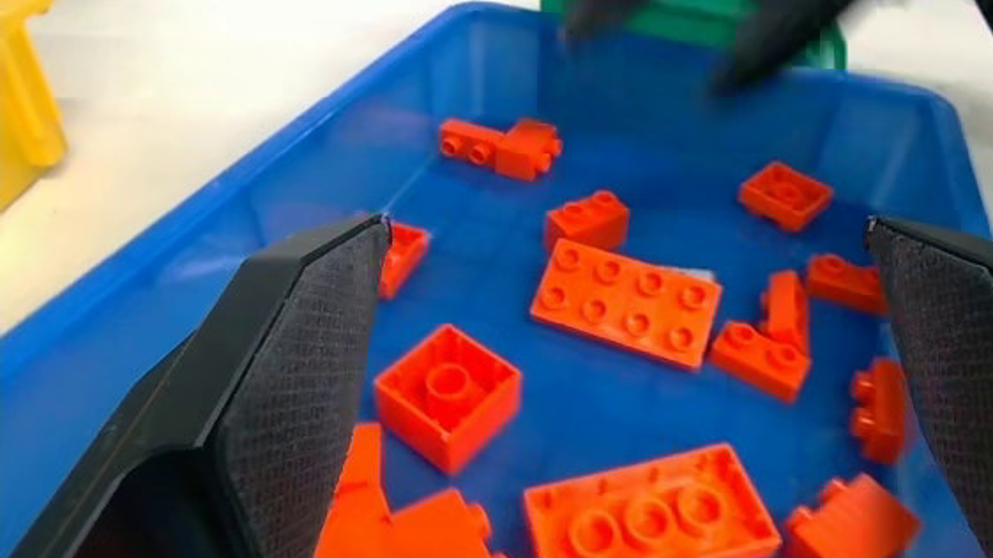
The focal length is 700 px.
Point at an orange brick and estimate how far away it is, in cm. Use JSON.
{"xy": [619, 534], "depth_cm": 17.2}
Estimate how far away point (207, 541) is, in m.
0.059
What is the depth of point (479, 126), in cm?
34.5
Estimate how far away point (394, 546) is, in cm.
15.8
